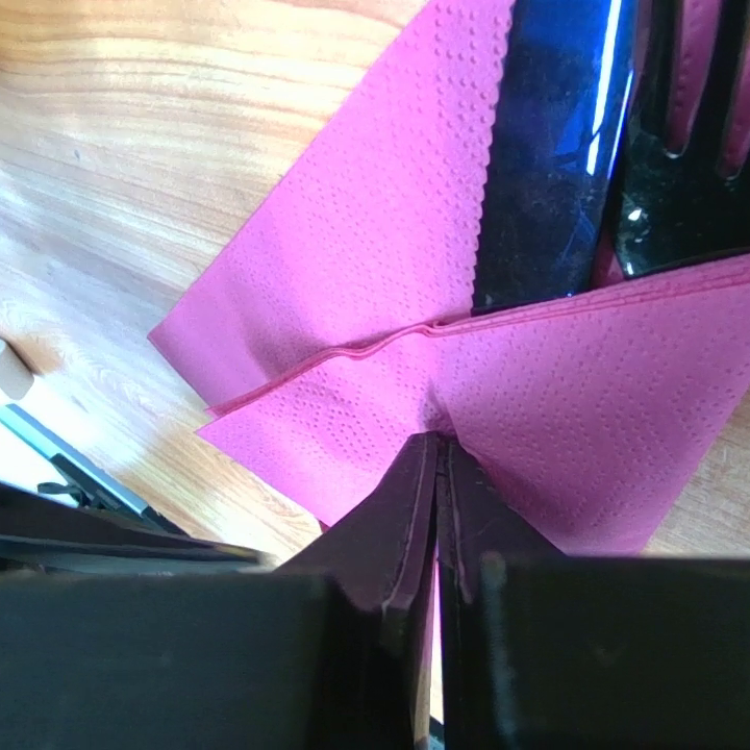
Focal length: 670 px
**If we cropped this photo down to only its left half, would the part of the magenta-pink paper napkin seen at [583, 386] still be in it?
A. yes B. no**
B

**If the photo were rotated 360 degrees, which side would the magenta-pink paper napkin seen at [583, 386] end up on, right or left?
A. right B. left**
A

